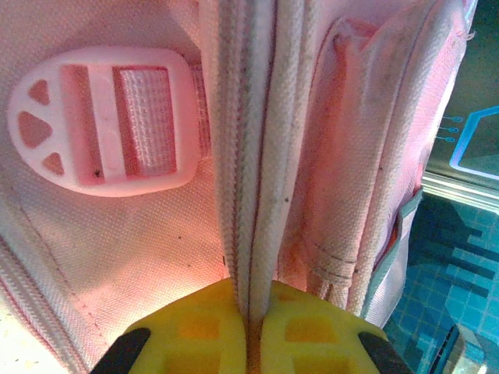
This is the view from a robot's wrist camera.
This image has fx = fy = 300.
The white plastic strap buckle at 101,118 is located 2.6 in from the end effector's fingertips.
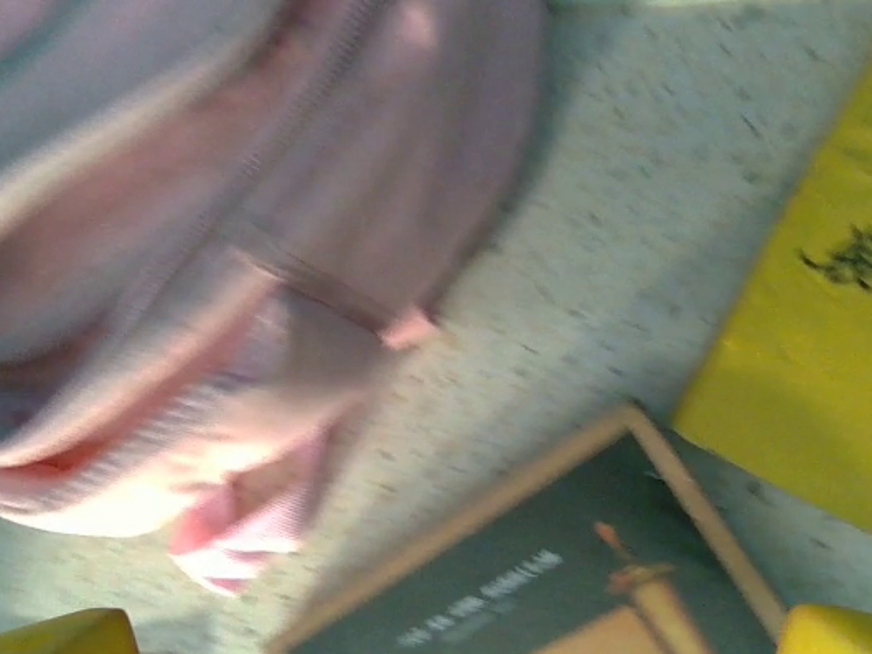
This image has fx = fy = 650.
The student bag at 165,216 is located 5.8 in from the end effector's fingertips.
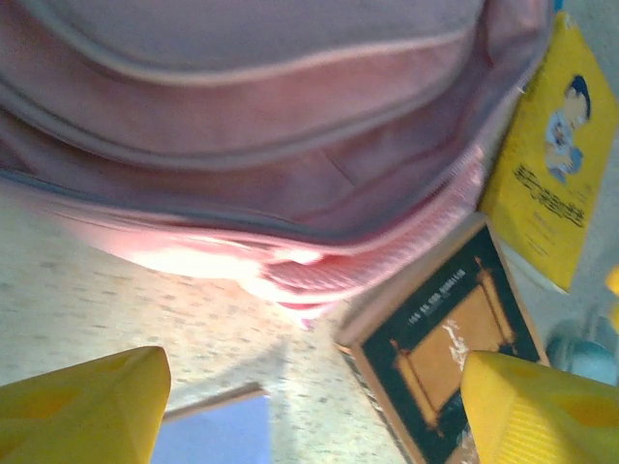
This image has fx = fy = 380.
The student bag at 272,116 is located 4.1 in from the end effector's fingertips.
